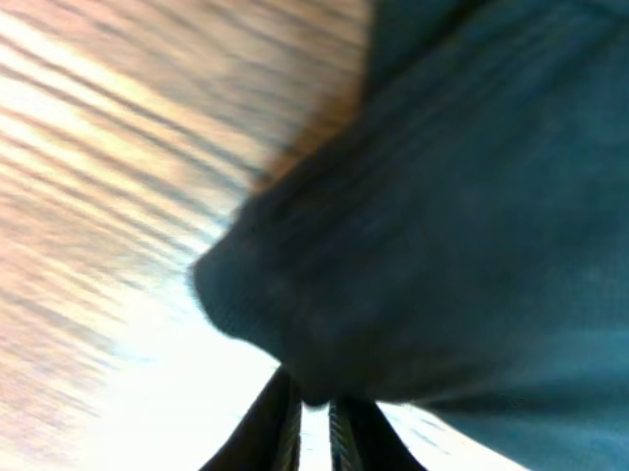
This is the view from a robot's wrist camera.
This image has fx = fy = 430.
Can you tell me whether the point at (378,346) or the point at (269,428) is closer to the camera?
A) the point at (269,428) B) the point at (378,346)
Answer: A
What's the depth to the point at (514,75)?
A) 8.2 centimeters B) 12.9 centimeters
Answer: A
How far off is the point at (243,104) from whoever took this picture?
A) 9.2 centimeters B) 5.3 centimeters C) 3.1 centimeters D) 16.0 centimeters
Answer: A
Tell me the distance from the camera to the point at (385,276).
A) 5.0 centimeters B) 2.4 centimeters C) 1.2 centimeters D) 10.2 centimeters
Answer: D
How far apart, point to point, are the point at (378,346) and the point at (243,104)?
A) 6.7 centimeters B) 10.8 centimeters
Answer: A
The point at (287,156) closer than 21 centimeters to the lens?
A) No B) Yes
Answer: B
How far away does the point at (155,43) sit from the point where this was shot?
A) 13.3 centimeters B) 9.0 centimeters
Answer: B
